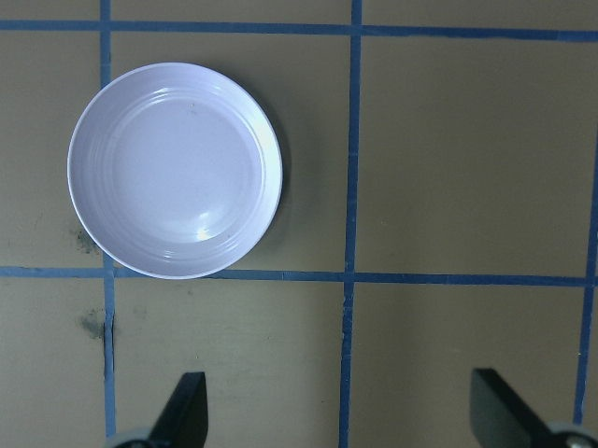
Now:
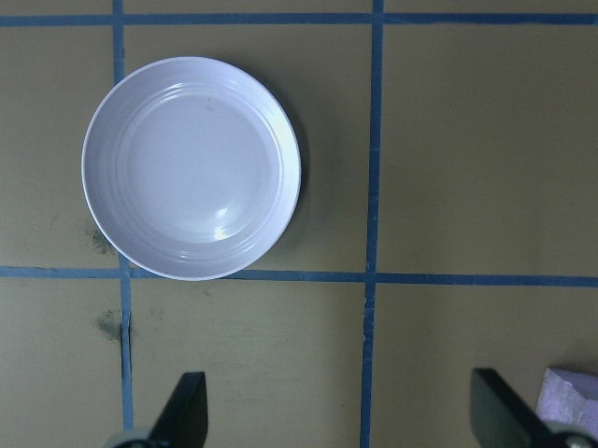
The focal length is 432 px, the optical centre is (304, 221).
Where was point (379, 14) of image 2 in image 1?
[357, 26]
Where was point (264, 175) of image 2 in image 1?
[247, 178]
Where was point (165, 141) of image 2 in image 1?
[151, 144]
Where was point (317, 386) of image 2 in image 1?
[297, 383]
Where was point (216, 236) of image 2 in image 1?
[199, 236]
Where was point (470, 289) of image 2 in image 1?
[443, 288]
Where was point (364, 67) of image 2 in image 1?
[343, 76]
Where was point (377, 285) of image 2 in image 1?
[355, 284]
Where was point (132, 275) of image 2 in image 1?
[116, 275]
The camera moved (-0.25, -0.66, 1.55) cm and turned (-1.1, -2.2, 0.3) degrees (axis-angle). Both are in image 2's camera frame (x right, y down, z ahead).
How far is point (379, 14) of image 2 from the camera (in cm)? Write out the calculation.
Match in image 1: (357, 26)
Lens distortion: small
Corrected for the turn = (357, 26) rotated by (1.1, 2.2, -0.3) degrees = (373, 15)
Shift in x = 373 - 379 = -6 px, too small to triangulate
Estimated depth ≈ 39.3 cm
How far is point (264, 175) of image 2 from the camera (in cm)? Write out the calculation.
Match in image 1: (247, 178)
Lens distortion: small
Corrected for the turn = (247, 178) rotated by (1.1, 2.2, -0.3) degrees = (263, 170)
Shift in y = 170 - 175 = -5 px, too small to triangulate
Estimated depth ≈ 40.8 cm
